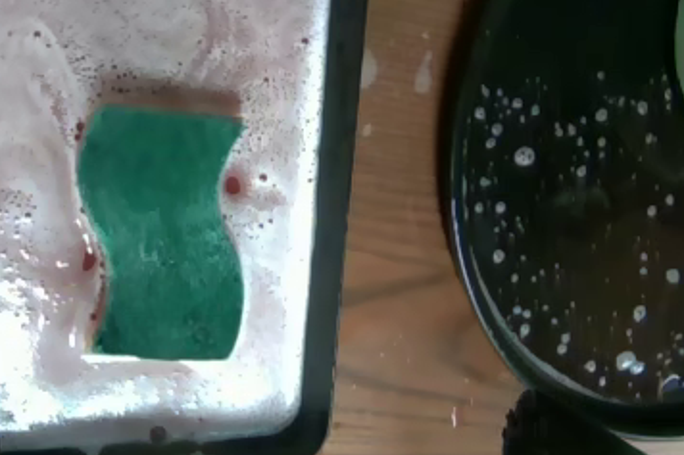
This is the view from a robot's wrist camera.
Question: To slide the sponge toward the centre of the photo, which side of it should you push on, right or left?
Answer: left

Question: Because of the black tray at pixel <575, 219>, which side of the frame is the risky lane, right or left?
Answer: right

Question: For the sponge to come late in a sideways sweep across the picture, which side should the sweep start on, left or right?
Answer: right

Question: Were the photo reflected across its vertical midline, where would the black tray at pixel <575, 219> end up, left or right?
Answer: left

